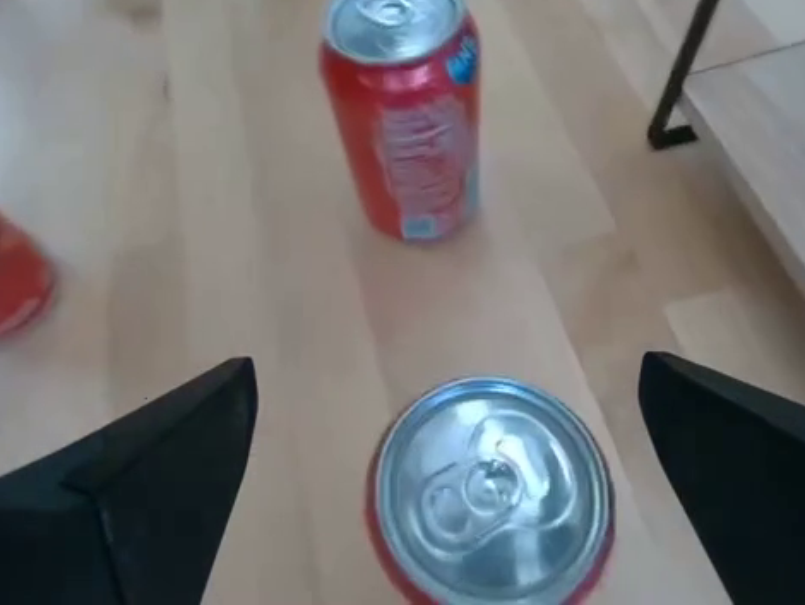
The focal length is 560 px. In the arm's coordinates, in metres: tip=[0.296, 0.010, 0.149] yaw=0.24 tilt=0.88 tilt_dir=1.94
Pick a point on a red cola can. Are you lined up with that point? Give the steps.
Red cola can: at (488, 485)
Spot straight below the gripper: (455, 432)
Offset right in the picture ≈ 0.007 m
Offset up in the picture ≈ -0.013 m
Picture right, in the arm's axes = (cos(yaw), sin(yaw)) = (cos(0.24), sin(0.24)) = (0.971, 0.238)
Picture up, in the arm's axes = (-sin(yaw), cos(yaw)) = (-0.238, 0.971)
Move = offset right × picture right + offset up × picture up = 0.007 × (0.971, 0.238) + (-0.013) × (-0.238, 0.971) = (0.010, -0.011) m
New position = tip + move = (0.296, 0.010) + (0.010, -0.011) = (0.306, -0.001) m
Length of the move = √(0.010² + (-0.011)²) = 0.015 m
Lined up (within 0.02 m)? 0.015 < 0.02, so yes
